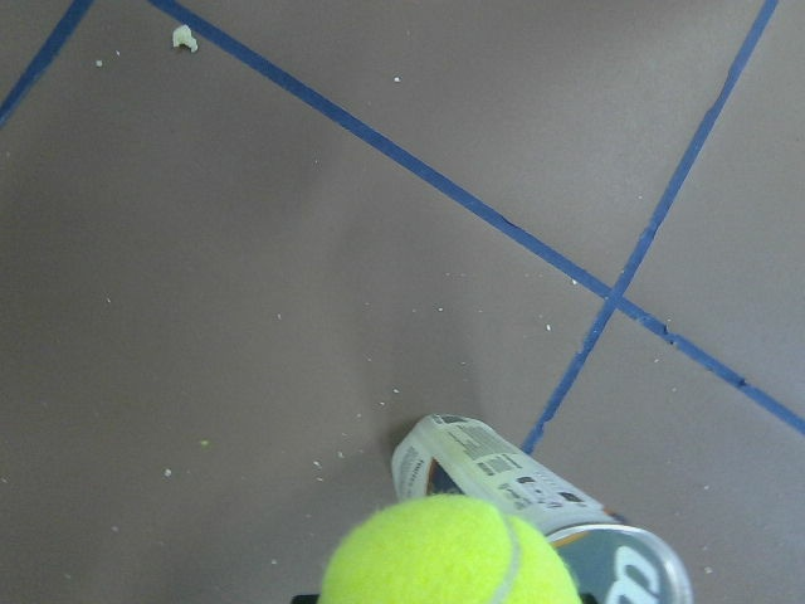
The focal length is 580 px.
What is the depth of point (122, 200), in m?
0.36
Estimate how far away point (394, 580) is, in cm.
15.2
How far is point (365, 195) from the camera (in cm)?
38.7
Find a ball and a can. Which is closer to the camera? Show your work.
Ball: at (437, 548), depth ≈ 15.8 cm
Can: at (619, 563), depth ≈ 20.9 cm
Depths: 15.8 < 20.9
Closer: ball
